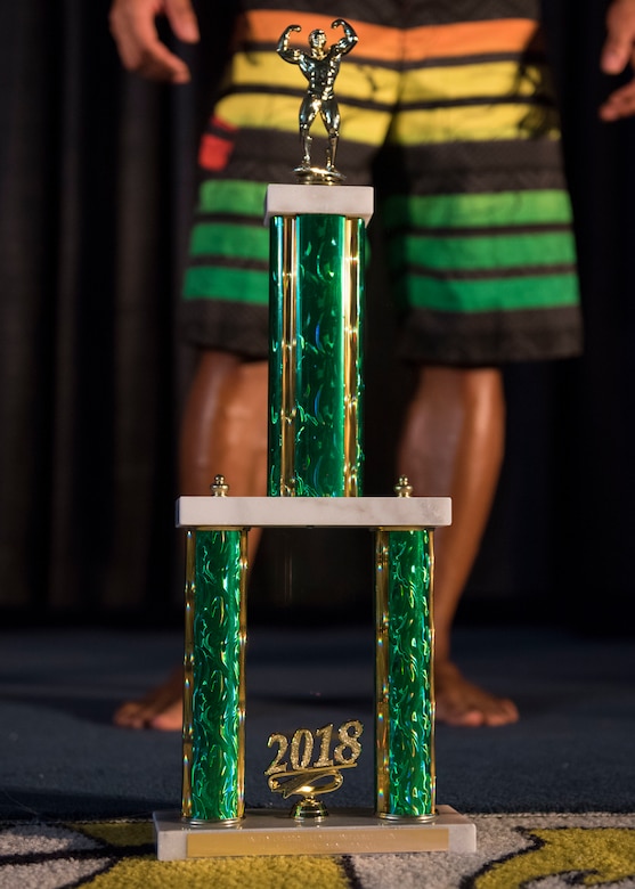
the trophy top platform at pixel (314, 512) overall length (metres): 0.22
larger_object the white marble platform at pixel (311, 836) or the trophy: trophy
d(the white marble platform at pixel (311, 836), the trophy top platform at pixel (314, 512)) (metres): 0.26
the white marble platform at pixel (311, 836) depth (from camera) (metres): 1.56
